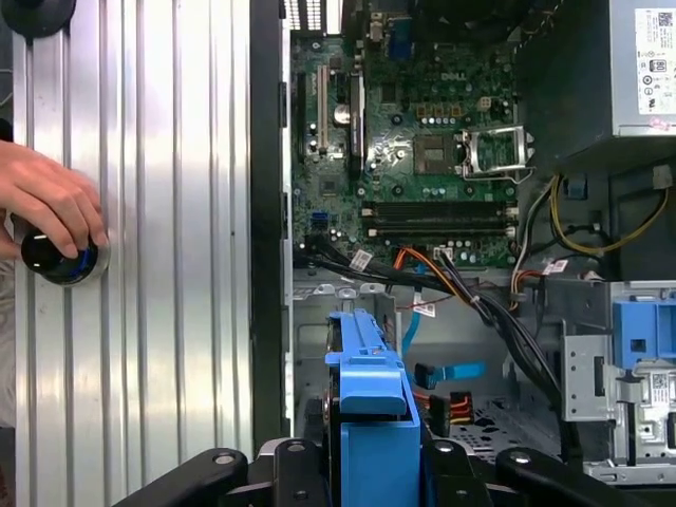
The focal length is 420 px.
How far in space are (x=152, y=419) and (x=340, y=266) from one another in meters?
0.275

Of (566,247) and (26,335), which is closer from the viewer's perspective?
(566,247)

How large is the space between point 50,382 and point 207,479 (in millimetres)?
460

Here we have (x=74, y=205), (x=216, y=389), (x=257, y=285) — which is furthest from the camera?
(x=216, y=389)

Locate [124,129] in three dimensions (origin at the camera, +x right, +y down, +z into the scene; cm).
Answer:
(-23.3, -14.2, 45.8)

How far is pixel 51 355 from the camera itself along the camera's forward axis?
1.486 feet

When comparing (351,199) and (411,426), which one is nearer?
(411,426)

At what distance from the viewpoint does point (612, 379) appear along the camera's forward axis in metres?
0.297

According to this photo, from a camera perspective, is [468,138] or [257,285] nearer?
[257,285]

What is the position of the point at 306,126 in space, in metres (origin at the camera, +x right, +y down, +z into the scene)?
(-0.030, -0.138, 0.438)

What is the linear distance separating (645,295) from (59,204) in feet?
1.631

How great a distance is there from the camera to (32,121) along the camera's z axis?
0.458 meters

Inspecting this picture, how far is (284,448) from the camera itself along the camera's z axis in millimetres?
111

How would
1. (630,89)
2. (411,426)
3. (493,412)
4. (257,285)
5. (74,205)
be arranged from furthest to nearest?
(493,412) → (74,205) → (630,89) → (257,285) → (411,426)

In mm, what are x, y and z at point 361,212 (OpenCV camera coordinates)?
(27, -46, 427)

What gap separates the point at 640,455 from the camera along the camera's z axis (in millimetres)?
300

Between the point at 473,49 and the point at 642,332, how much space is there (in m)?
0.326

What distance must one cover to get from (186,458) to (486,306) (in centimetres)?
35.6

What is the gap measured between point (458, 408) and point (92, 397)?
388mm

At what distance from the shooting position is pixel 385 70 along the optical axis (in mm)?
447

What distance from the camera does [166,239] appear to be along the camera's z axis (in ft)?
1.501

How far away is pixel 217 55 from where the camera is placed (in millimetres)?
462

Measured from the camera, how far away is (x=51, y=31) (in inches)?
17.97
